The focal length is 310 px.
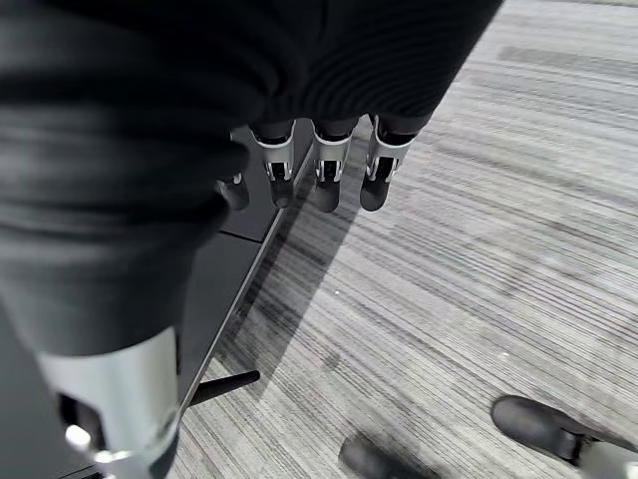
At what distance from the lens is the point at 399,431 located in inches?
23.01

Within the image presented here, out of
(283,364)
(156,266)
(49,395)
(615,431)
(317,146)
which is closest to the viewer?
(156,266)

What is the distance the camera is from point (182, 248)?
0.210 feet

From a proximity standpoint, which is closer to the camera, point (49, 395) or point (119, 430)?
point (119, 430)

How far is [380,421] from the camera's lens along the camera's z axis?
602 mm

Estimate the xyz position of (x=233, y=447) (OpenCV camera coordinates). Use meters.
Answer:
(-0.163, 0.454, 0.756)

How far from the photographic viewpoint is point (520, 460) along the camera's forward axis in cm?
49.7

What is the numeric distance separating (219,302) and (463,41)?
1.602 ft

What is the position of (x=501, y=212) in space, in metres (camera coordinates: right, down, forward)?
(0.351, -0.075, 0.564)

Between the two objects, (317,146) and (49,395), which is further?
(49,395)

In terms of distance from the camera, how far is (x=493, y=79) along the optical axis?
60.9 cm

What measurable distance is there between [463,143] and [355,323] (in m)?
0.41

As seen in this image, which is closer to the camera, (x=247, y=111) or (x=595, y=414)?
(x=247, y=111)

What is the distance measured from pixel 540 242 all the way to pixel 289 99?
600 millimetres

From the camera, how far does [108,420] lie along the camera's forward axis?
0.218 feet

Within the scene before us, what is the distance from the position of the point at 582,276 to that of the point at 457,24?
59.8 cm

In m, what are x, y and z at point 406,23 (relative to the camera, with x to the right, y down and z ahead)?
(0.020, -0.044, 0.061)

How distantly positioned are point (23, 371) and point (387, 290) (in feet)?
1.82

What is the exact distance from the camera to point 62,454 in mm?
423

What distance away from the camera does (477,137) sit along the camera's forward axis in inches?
23.85

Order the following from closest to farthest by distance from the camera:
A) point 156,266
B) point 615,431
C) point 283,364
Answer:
1. point 156,266
2. point 615,431
3. point 283,364

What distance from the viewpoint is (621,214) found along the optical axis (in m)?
0.49

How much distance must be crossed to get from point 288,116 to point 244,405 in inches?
31.17
